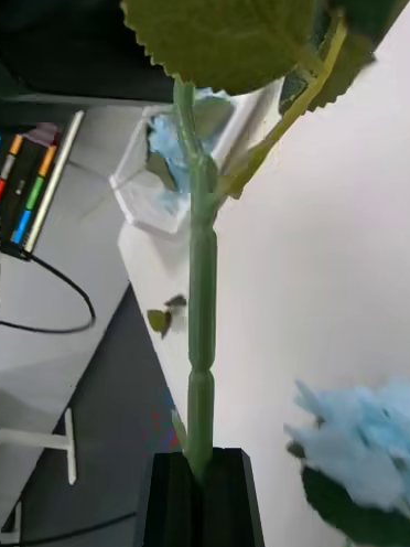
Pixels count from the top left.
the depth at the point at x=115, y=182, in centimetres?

95.4 centimetres

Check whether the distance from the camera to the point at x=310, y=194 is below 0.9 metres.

yep

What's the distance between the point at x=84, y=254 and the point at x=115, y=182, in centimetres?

194.3 centimetres

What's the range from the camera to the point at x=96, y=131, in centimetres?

238.9 centimetres

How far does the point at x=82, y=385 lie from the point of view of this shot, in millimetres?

3340 millimetres

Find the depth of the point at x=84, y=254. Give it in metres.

2.804 metres

